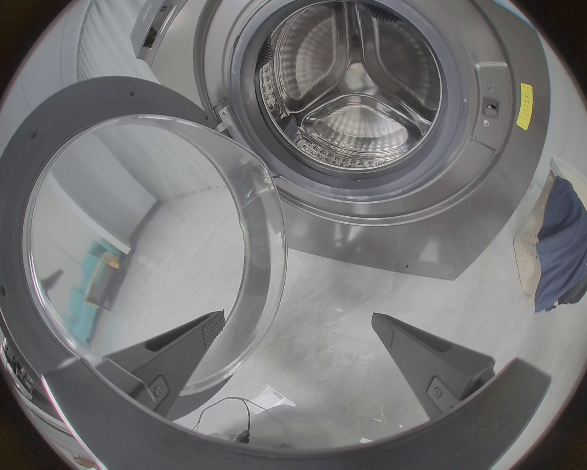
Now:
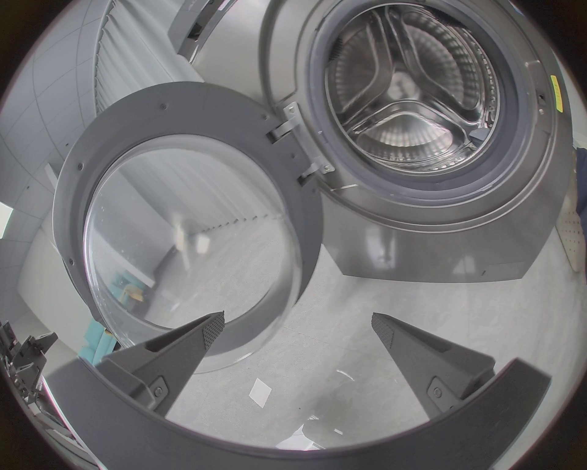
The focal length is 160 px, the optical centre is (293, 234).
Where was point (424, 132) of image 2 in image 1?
[380, 125]
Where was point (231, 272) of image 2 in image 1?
[200, 238]
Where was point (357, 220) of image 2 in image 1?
[286, 205]
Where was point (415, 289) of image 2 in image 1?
[346, 268]
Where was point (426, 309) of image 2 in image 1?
[352, 287]
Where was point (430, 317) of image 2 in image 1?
[354, 295]
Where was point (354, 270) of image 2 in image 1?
[296, 245]
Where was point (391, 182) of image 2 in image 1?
[308, 177]
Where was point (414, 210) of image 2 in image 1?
[329, 203]
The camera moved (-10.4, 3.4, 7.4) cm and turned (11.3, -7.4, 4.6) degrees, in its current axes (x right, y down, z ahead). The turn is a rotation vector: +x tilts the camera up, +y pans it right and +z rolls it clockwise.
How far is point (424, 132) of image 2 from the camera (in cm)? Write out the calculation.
Same point in image 1: (380, 125)
Lens distortion: too large to triangulate
Depth ≈ 32.6 cm
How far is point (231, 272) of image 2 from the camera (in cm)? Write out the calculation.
Same point in image 1: (200, 238)
Lens distortion: too large to triangulate
Depth ≈ 103.9 cm
